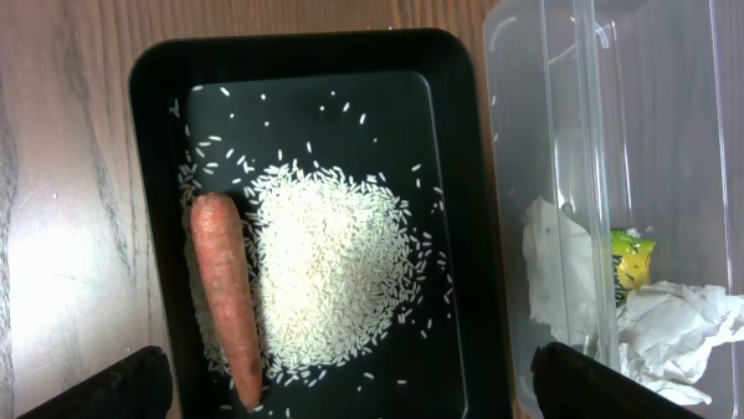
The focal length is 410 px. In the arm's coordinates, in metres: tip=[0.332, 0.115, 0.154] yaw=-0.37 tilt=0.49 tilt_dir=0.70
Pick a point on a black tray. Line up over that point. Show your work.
Black tray: at (398, 72)
Going straight down, the gripper lands at: (282, 270)
Offset right in the image ≈ 0.075 m
Offset up in the image ≈ 0.129 m
Image right, in the arm's axes = (cos(yaw), sin(yaw)) = (cos(-0.37), sin(-0.37)) = (0.932, -0.362)
Image up, in the arm's axes = (-sin(yaw), cos(yaw)) = (0.362, 0.932)
Move = offset right * image right + offset up * image up = 0.075 * (0.932, -0.362) + 0.129 * (0.362, 0.932) = (0.117, 0.093) m
New position = tip + move = (0.332, 0.115) + (0.117, 0.093) = (0.449, 0.208) m
Distance to move = sqrt(0.117^2 + 0.093^2) = 0.149 m
Lined up already (within 0.02 m)? 0.149 >= 0.02, so no
